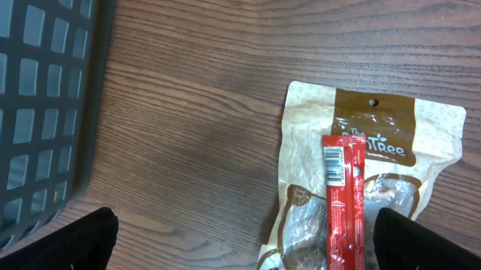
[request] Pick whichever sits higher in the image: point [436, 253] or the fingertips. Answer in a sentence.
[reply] The fingertips are higher in the image.
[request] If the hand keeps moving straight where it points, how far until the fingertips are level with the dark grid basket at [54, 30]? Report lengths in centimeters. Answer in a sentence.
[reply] The approach-axis offset between the TCP and the dark grid basket at [54, 30] is 13.1 cm.
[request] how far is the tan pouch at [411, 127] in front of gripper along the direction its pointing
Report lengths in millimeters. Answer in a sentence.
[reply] Depth-wise, along the approach, the tan pouch at [411, 127] lies in front of the fingers by 122 mm.
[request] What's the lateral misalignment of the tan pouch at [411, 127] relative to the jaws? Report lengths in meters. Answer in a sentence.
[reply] Taken left-right from the claw, the tan pouch at [411, 127] is located 0.149 m right.
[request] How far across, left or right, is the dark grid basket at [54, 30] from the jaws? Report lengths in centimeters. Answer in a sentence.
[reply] Lining my fingers up with the dark grid basket at [54, 30] takes a sideways move of 14.3 cm left.
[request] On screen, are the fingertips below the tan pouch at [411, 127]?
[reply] Yes.
